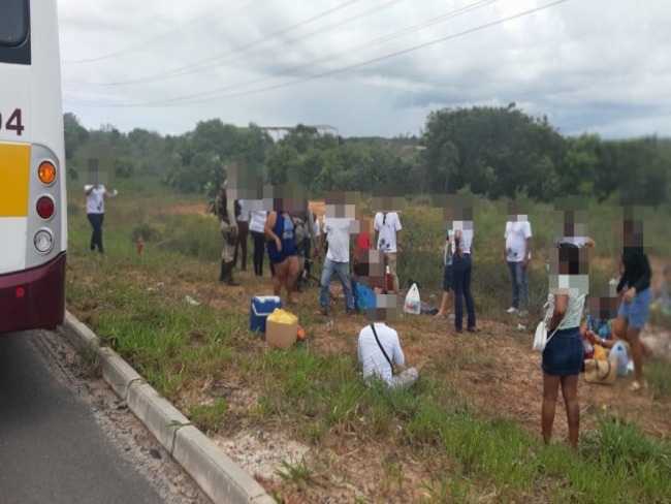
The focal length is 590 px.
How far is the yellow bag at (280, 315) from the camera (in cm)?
596.1
